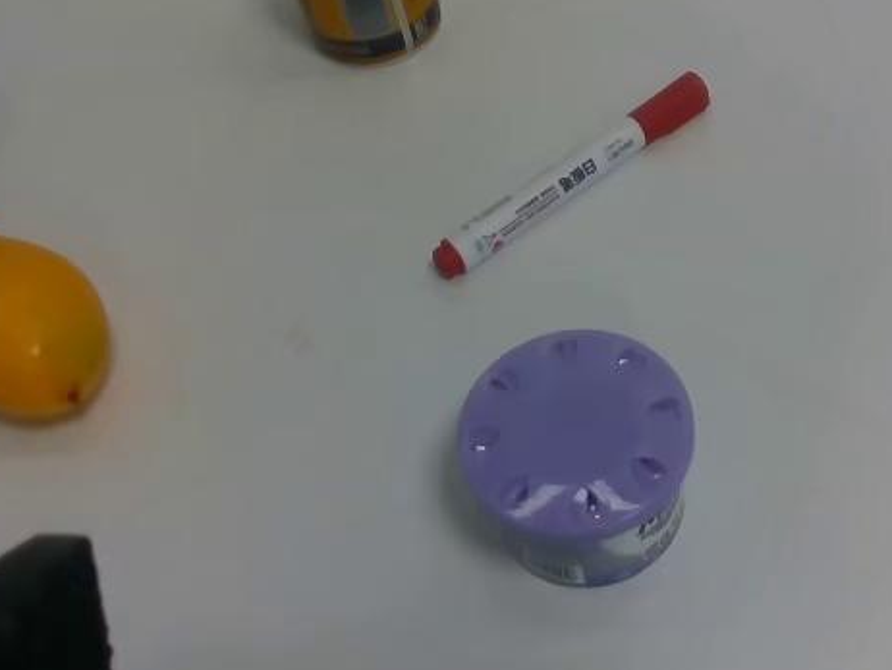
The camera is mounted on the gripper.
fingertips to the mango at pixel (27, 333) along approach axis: 29 cm.
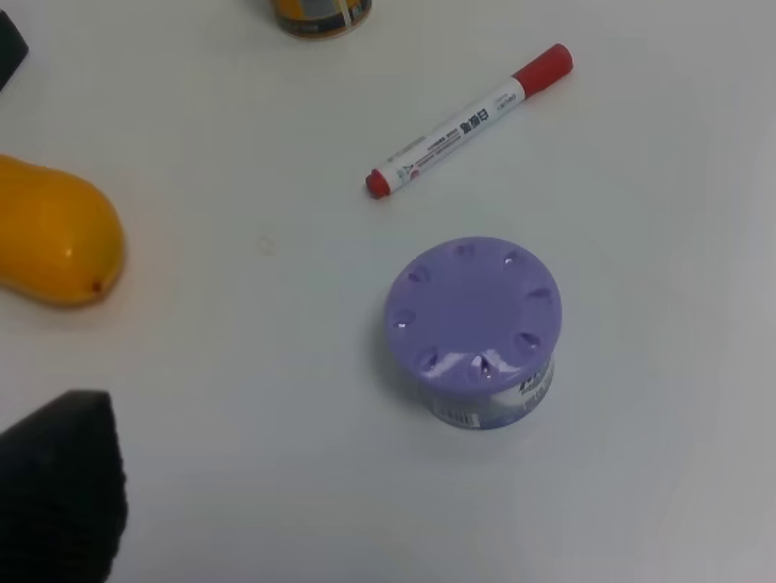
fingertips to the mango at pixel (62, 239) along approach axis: 29 cm.
